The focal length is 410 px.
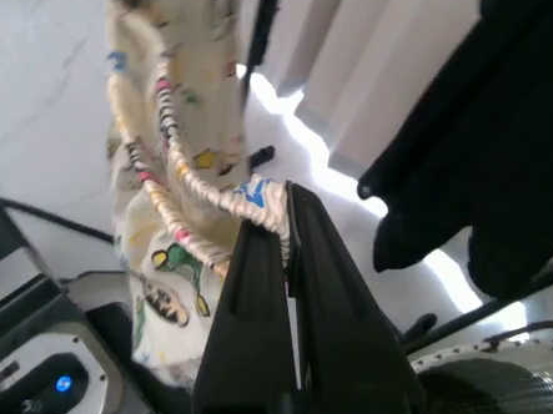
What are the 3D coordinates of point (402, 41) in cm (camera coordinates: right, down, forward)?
(31.9, -42.2, 105.3)

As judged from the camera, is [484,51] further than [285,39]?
No

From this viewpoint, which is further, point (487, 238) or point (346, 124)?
point (346, 124)

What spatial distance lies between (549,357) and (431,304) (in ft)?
1.469

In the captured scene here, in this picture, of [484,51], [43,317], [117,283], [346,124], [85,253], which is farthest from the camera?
[346,124]

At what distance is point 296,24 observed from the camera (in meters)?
1.285

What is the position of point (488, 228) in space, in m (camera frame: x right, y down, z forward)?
(0.301, 0.031, 0.597)

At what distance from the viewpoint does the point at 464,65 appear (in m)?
0.649

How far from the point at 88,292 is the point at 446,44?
96.6 cm

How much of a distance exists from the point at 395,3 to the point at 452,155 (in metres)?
0.562

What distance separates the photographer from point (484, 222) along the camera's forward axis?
0.604 meters

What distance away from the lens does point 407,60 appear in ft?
3.481

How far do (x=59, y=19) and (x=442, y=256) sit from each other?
157.5 cm

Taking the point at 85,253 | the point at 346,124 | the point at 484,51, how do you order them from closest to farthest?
1. the point at 484,51
2. the point at 85,253
3. the point at 346,124

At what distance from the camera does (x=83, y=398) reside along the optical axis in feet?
1.511

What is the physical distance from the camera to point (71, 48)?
4.586ft

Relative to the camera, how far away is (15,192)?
1076mm

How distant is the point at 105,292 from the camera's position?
776mm

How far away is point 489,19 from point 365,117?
2.042 ft

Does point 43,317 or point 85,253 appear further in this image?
point 85,253

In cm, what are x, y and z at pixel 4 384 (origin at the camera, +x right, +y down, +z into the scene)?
(-31.8, 20.9, 44.7)

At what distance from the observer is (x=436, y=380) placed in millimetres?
967

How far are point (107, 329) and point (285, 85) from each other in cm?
102.9
